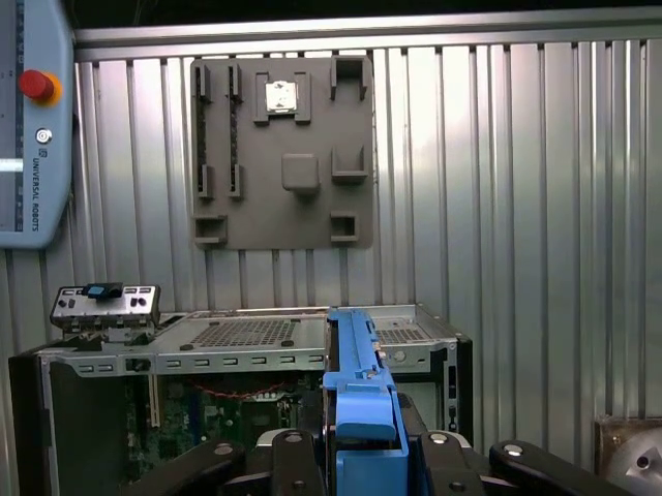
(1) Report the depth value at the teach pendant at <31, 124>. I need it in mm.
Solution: 437 mm
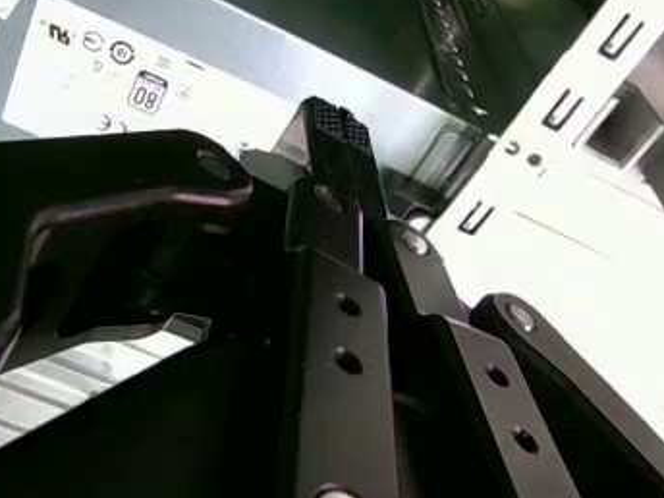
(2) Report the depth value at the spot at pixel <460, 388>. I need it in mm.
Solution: 93 mm
